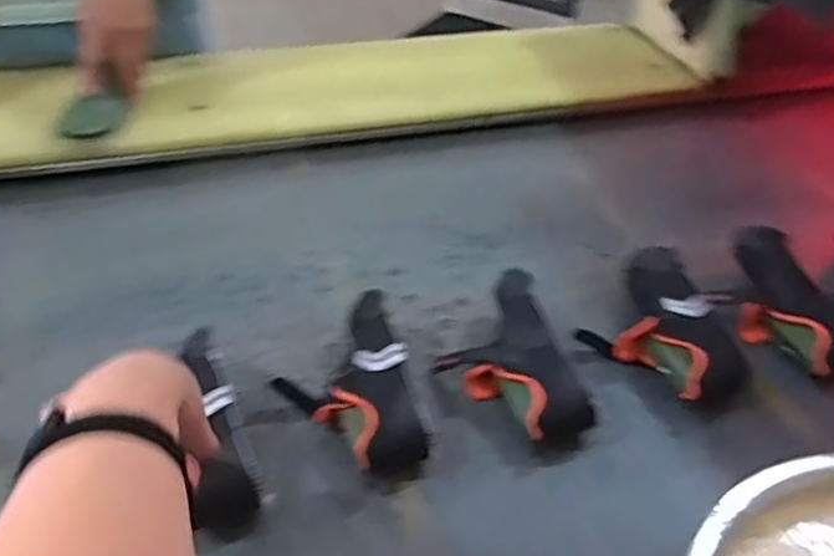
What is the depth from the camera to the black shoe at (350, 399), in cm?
68.7
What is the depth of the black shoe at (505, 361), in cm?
73.8
